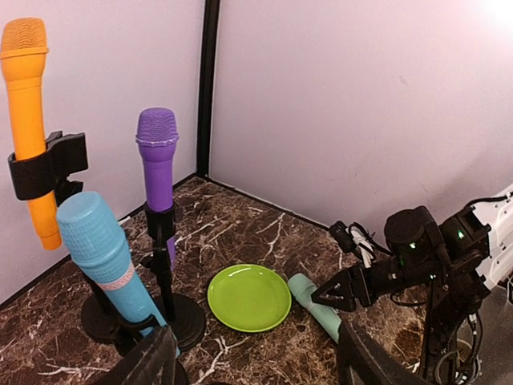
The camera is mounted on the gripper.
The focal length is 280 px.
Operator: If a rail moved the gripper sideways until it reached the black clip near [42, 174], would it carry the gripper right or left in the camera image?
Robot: left
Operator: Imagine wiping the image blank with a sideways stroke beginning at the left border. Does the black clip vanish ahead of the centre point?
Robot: yes
